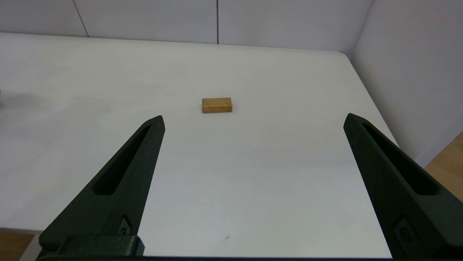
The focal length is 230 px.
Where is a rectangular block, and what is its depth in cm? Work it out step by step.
Location: (216, 105)
Endpoints: (201, 106), (232, 104)
Apparent span = sqrt((232 - 201)**2 + (106 - 104)**2) = 31 px
True span ~ 5.9 cm
Distance = focal length * true span / apparent span = 230 * 5.9 / 31 = 43.8 cm
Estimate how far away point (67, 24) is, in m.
0.671
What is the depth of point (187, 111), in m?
0.457
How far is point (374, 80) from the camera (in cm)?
54.3
